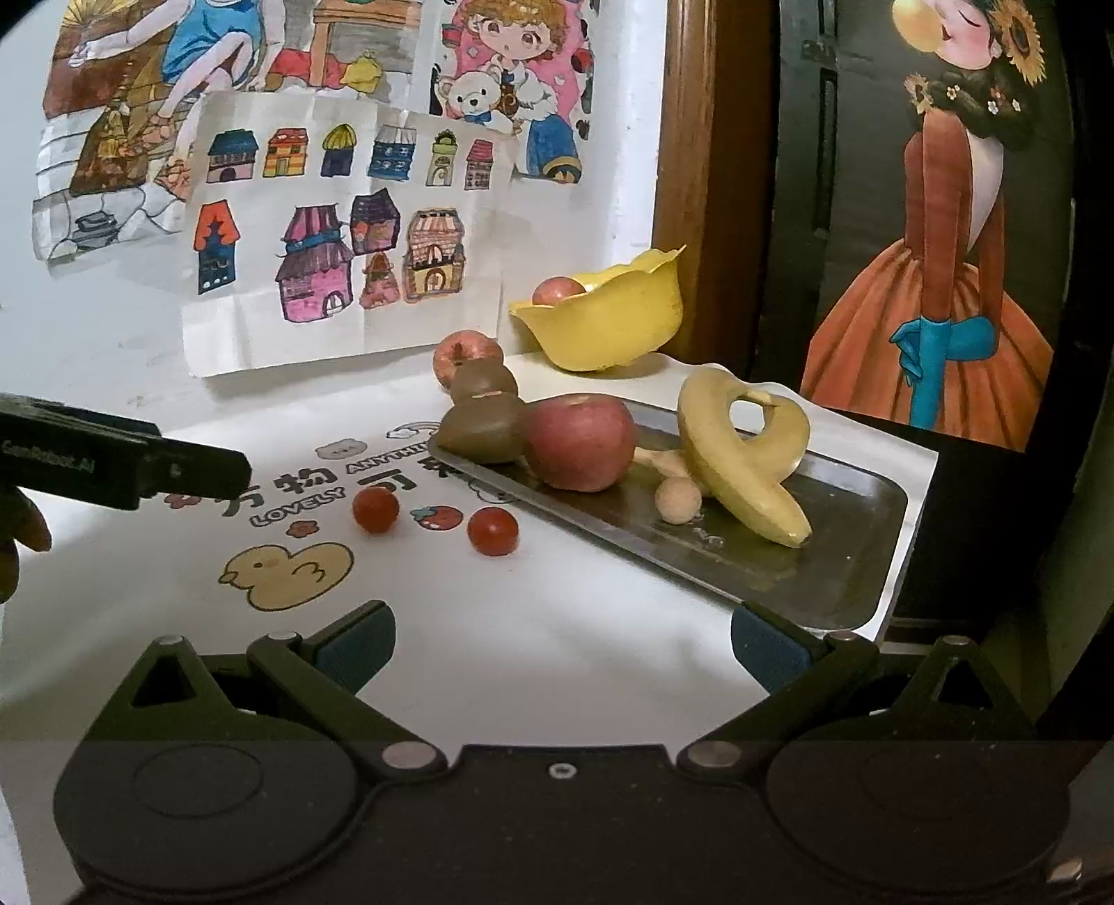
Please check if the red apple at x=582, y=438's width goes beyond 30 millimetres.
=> Yes
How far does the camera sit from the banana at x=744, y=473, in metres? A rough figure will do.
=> Roughly 0.28 metres from the viewpoint.
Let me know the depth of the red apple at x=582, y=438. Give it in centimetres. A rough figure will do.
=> The camera is 30 centimetres from the red apple at x=582, y=438.
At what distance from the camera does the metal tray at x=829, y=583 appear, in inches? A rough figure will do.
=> 10 inches, roughly.
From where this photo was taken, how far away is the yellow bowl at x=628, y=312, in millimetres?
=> It's 505 millimetres away.
